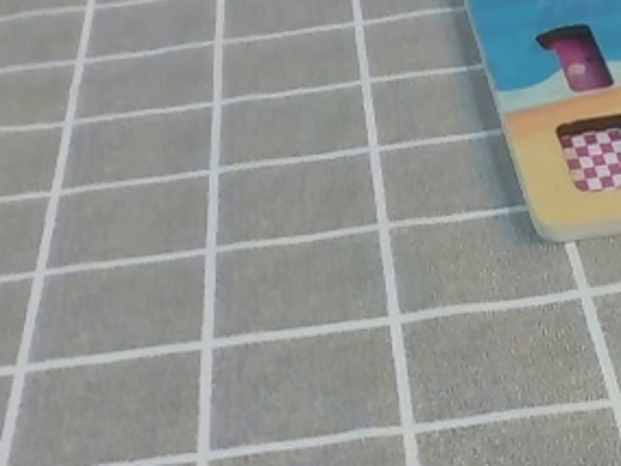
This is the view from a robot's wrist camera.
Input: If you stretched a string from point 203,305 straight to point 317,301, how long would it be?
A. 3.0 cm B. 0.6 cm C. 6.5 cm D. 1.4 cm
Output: A. 3.0 cm
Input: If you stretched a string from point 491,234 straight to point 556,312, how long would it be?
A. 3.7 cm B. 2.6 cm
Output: A. 3.7 cm
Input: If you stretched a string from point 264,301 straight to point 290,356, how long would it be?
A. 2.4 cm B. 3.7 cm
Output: A. 2.4 cm
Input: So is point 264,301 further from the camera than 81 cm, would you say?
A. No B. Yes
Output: A. No
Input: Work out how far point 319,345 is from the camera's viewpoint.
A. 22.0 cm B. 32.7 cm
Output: B. 32.7 cm
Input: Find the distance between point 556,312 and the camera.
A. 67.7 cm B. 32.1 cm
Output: B. 32.1 cm
